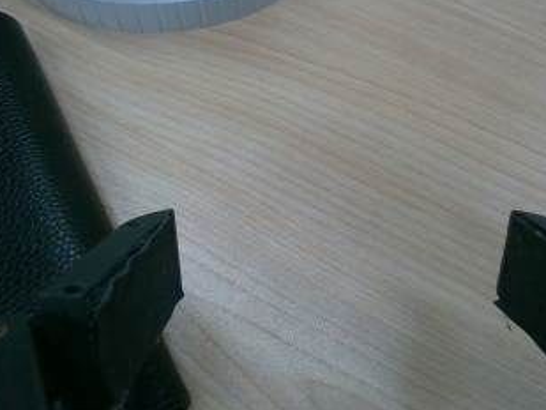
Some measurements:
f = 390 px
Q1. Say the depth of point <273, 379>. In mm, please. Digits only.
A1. 112

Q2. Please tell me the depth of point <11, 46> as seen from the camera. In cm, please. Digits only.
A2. 16.6

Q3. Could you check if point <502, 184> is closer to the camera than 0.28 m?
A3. yes

